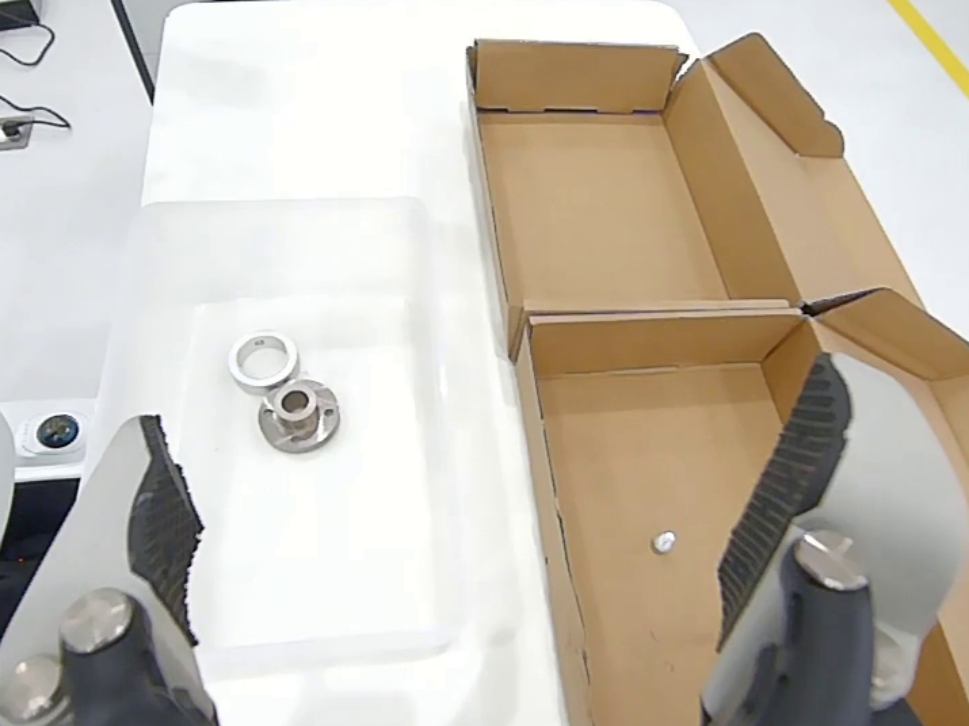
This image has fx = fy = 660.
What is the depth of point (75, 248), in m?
1.424
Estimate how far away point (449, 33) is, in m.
0.731
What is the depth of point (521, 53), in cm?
61.9
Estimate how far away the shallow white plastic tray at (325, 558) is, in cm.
43.1
